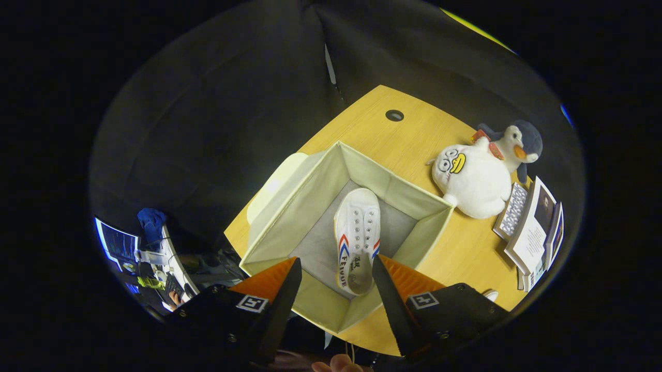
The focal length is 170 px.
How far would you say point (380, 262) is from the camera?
0.13 meters

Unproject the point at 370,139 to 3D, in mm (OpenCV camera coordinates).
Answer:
(94, -153, 429)

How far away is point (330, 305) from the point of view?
22.0 cm

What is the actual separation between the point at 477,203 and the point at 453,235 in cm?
10.8

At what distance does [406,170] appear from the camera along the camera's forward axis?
1.231ft

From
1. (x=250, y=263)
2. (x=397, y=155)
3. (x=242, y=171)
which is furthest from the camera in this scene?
(x=242, y=171)

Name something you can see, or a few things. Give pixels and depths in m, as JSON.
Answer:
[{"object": "open storage box", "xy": [289, 217], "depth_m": 0.237}, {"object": "tabletop", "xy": [372, 119], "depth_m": 0.457}]

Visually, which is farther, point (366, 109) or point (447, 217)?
point (366, 109)

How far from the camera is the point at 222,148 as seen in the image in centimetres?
60.9

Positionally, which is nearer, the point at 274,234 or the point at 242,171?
the point at 274,234

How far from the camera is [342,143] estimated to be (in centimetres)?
22.8

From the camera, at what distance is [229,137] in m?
0.60

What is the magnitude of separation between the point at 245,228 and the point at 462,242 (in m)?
0.54

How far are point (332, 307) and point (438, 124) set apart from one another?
0.60 m

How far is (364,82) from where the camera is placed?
60.7cm

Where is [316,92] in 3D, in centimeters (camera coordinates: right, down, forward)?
(-10.4, -58.2, 74.1)

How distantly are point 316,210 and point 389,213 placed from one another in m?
0.15

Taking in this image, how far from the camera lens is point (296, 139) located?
0.92 metres
